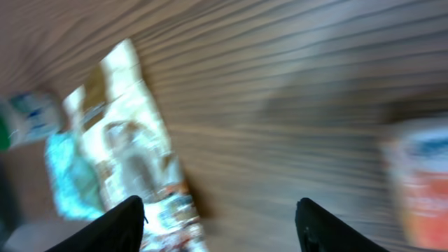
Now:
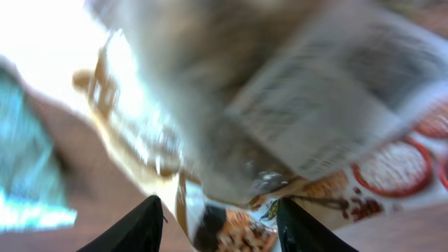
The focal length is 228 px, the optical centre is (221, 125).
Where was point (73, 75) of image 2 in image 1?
[110, 155]
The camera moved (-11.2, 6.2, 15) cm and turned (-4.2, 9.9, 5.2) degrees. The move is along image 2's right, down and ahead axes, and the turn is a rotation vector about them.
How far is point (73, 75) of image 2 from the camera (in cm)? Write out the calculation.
Match in image 1: (110, 155)
Lens distortion: small
With the camera's turn undone = (110, 155) rotated by (4.2, -9.9, -5.2) degrees = (60, 153)
Disparity in y = 153 - 75 = 78 px
Pixels from centre = 153 - 125 = 28 px
Depth = (focal length · move down - pixels from centre · move ahead) / disparity = (228 · 6.2 - 28 · 15) / 78 = (1413.6 - 420) / 78 = 993.6 / 78 = 12.7 cm
